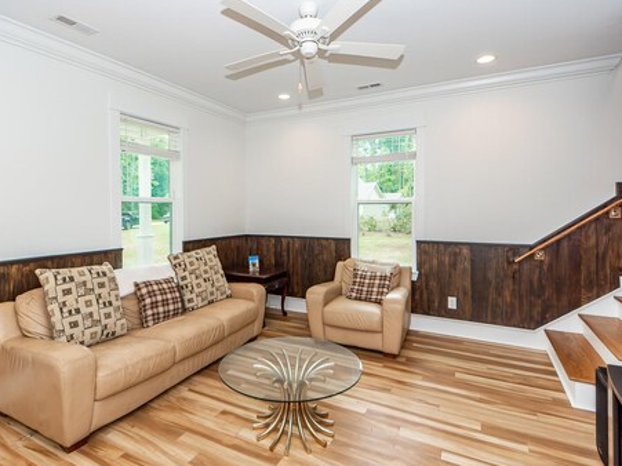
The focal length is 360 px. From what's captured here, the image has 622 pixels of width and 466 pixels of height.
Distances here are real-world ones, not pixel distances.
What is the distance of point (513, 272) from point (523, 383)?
1.22 m

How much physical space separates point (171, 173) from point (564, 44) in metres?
3.95

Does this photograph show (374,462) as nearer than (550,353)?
Yes

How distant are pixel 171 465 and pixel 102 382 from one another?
0.63 meters

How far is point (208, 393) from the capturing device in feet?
8.93

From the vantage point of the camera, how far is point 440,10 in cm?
262

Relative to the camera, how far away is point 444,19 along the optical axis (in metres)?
2.75

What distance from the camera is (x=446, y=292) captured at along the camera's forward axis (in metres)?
4.14

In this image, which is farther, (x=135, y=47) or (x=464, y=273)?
(x=464, y=273)

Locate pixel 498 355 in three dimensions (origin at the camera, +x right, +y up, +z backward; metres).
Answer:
(1.80, -1.19, -3.60)

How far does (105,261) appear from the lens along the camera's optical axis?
10.5ft

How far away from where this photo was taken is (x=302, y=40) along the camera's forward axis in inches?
86.8

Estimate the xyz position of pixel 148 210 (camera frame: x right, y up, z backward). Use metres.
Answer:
(-1.78, 0.24, -3.83)

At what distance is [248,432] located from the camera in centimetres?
225

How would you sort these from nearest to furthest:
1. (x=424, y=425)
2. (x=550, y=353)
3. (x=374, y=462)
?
(x=374, y=462) → (x=424, y=425) → (x=550, y=353)

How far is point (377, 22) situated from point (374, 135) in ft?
6.18

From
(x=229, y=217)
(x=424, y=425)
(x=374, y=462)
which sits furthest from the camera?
(x=229, y=217)

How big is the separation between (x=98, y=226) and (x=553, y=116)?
451 centimetres

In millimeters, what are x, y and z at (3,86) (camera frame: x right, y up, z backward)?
(-2236, 1063, -2523)

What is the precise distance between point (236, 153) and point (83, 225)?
8.09 feet

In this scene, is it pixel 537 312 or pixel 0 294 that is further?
pixel 537 312

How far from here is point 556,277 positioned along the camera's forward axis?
3.66 meters

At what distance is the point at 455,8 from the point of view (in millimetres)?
2606
